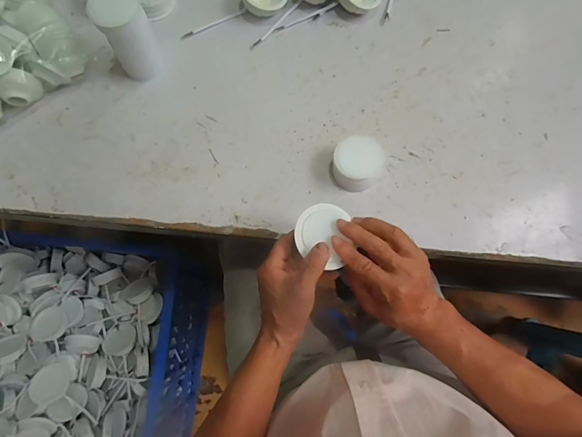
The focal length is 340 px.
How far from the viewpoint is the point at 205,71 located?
509 mm

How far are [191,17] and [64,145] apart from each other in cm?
27.5

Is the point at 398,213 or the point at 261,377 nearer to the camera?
the point at 261,377

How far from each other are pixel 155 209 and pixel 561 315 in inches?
49.02

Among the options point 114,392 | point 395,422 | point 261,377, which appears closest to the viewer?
point 395,422

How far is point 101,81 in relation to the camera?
51.1 cm

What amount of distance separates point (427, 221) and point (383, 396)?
23.4 cm

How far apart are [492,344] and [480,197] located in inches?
7.68

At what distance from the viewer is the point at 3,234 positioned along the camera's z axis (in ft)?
2.569

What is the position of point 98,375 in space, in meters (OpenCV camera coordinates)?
(-0.411, 0.335, 0.721)

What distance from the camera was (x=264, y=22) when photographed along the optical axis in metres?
0.531

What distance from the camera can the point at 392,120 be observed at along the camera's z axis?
19.40 inches

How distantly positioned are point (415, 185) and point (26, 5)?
0.606 m

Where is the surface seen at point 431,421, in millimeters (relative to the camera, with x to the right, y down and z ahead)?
(128, 186, 316)

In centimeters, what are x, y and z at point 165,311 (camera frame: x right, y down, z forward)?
(-27.9, 20.6, 75.1)

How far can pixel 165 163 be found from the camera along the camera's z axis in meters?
0.478

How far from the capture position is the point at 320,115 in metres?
0.495

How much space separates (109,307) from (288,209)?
1.843 feet

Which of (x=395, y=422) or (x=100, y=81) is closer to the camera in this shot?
(x=395, y=422)

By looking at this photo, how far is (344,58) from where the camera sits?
0.516m

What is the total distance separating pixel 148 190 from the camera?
18.43 inches

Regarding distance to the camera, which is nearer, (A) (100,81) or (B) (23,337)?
(A) (100,81)

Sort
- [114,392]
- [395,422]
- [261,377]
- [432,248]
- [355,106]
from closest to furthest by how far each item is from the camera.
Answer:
[395,422] → [261,377] → [432,248] → [355,106] → [114,392]
